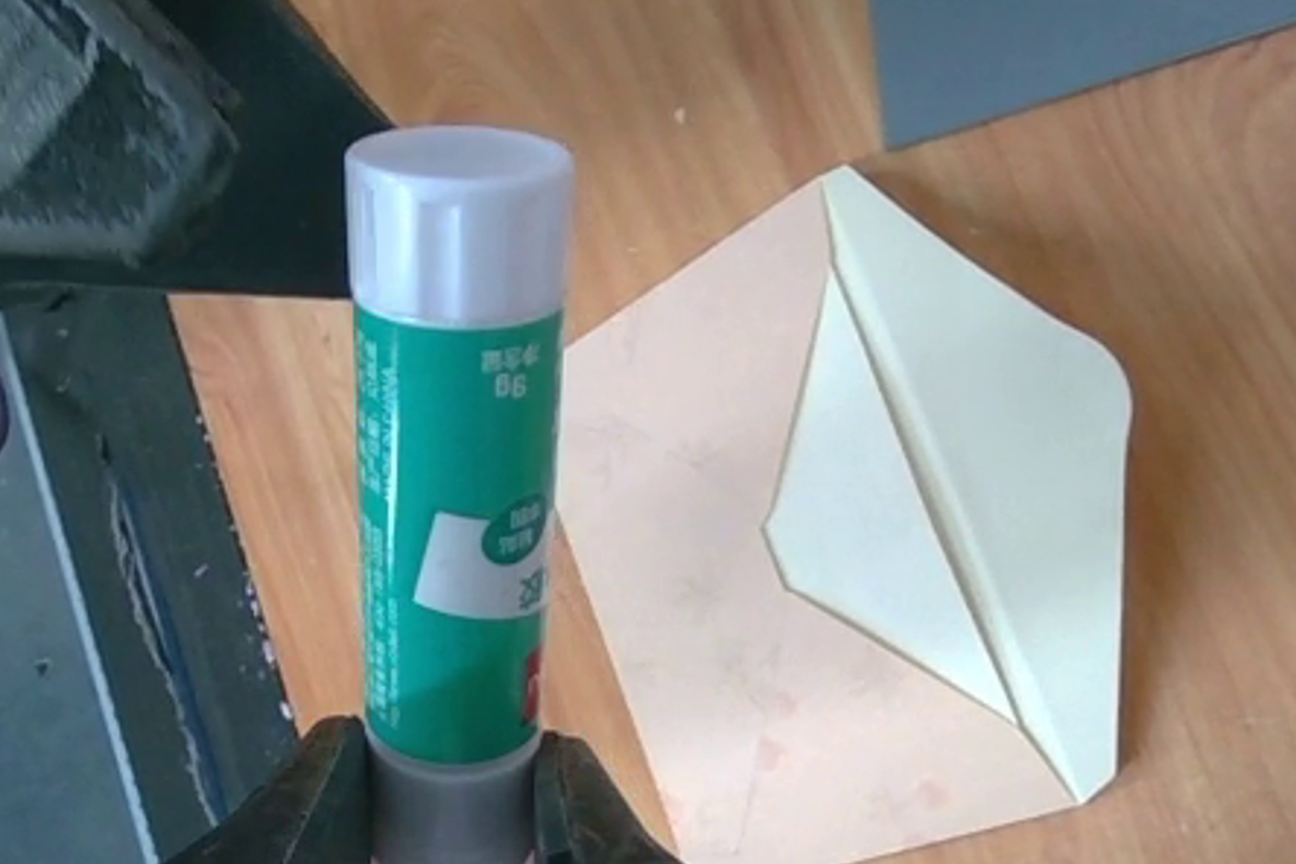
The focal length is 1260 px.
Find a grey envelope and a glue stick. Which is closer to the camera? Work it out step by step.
Grey envelope: pixel (1037, 4), depth ≈ 26.8 cm
Glue stick: pixel (459, 194), depth ≈ 9.9 cm
Compare the depths: 9.9 < 26.8
Closer: glue stick
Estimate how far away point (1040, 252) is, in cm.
27.5
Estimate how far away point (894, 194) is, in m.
0.296
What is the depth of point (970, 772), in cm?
29.9
